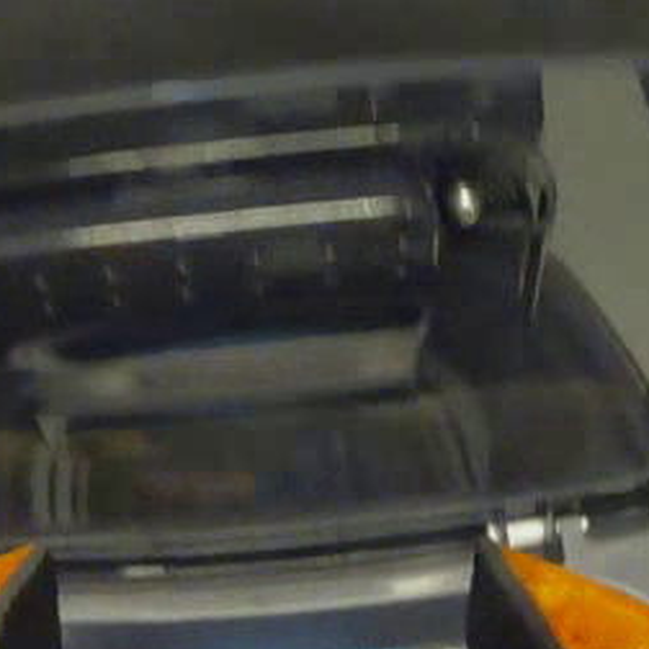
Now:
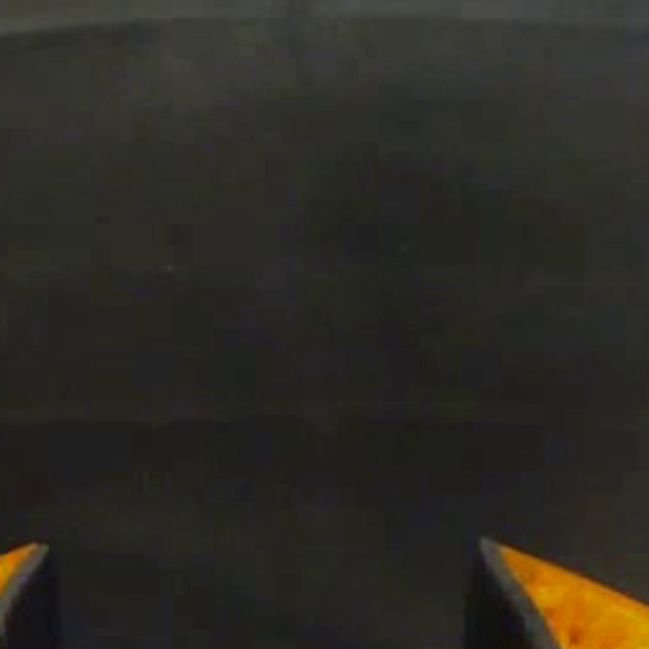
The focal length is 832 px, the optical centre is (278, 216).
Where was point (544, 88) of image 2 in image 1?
out of view
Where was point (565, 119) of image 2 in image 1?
out of view
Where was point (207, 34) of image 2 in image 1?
out of view
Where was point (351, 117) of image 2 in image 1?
out of view
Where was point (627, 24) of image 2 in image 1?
out of view
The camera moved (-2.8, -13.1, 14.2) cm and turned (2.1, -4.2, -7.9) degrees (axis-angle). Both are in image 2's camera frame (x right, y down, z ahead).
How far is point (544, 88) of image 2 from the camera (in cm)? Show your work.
Same point in image 1: out of view, so can't triangulate
Estimated depth ≈ 52.1 cm
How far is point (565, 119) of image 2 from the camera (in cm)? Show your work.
Same point in image 1: out of view, so can't triangulate
Estimated depth ≈ 53.1 cm
